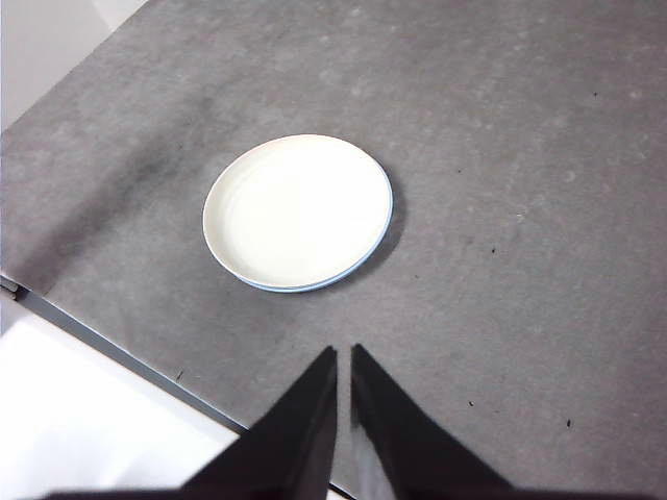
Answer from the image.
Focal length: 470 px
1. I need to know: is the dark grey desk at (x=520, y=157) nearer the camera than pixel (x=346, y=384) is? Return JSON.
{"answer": false}
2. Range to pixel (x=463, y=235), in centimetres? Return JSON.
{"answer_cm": 47.4}
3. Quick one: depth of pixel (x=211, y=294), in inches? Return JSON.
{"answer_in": 19.9}
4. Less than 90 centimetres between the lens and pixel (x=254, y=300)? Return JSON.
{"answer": true}
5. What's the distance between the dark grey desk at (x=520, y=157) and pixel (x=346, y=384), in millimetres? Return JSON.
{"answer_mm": 304}
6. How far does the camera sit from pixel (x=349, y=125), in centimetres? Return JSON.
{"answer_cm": 59.6}
